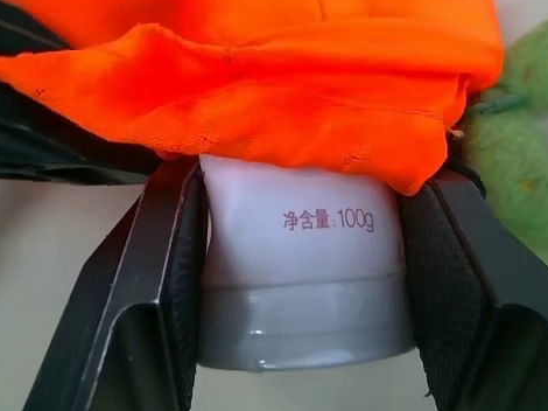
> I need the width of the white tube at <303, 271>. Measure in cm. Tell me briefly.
For the white tube at <303, 271>, the width is 3.3 centimeters.
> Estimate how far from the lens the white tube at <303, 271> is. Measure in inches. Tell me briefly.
Looking through the camera, the white tube at <303, 271> is about 2.8 inches away.
